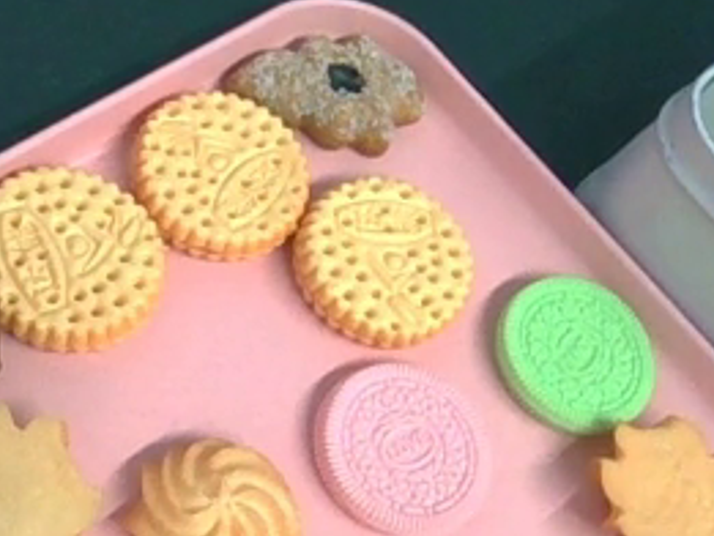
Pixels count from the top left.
> In this image, is the spot at (x=646, y=518) over 49 centimeters away from the camera?
No
> Which is closest to the camera between the spot at (x=567, y=359) and the spot at (x=709, y=15)?
The spot at (x=567, y=359)
> distance the spot at (x=646, y=518) and the spot at (x=381, y=277)
A rough figure will do.
9 centimeters
> Where along the depth axis is the spot at (x=329, y=315), counting from the camera? A rough figure will do.
30 centimeters
> Find the distance between the spot at (x=709, y=15) and the spot at (x=376, y=302). A rough figure will do.
18 centimeters
